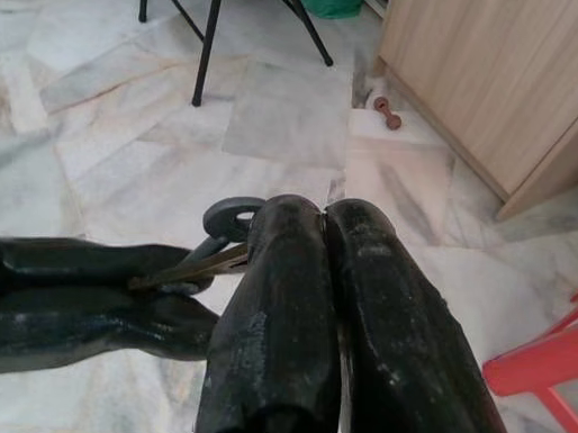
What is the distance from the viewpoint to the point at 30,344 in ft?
0.446

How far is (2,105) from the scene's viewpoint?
1157 mm

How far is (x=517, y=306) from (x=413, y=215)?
297 millimetres

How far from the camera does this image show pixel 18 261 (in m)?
0.149

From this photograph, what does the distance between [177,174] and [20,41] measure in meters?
0.665

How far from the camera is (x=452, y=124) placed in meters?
1.109

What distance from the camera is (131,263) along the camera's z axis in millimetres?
161

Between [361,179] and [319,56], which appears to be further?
[319,56]

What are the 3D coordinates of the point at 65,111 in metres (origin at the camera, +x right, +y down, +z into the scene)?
(-0.574, -0.270, 1.168)

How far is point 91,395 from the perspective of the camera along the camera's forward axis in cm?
82.5

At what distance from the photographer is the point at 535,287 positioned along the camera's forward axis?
100.4cm

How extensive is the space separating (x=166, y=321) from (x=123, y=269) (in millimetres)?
24

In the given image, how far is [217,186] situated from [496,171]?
65.2cm

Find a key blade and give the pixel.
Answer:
(219, 258)

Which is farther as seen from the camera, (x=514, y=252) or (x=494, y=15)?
(x=514, y=252)

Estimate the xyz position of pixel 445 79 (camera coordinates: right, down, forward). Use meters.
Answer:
(0.379, -0.333, 1.075)

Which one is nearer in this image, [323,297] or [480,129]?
[323,297]

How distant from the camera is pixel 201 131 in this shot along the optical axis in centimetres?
117.0
